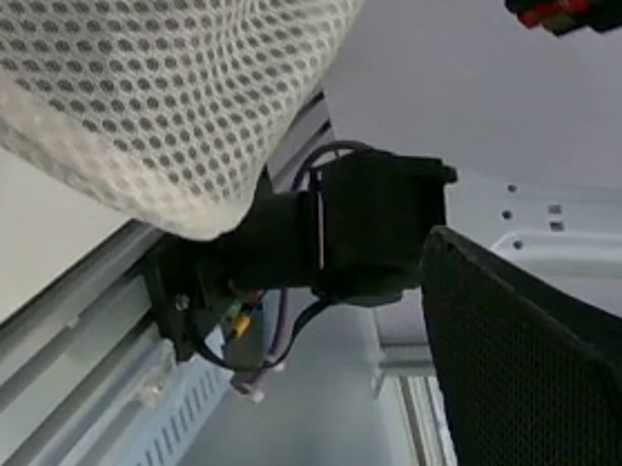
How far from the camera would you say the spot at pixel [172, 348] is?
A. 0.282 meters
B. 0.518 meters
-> B. 0.518 meters
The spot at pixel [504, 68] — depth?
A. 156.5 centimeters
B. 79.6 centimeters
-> B. 79.6 centimeters
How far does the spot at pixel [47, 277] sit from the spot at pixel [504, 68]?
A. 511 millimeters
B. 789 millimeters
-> A. 511 millimeters
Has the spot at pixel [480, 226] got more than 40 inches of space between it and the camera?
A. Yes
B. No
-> B. No
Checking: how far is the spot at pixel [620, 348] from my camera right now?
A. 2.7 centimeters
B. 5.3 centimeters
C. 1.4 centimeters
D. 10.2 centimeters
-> D. 10.2 centimeters
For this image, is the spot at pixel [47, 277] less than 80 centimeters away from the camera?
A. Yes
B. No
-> A. Yes
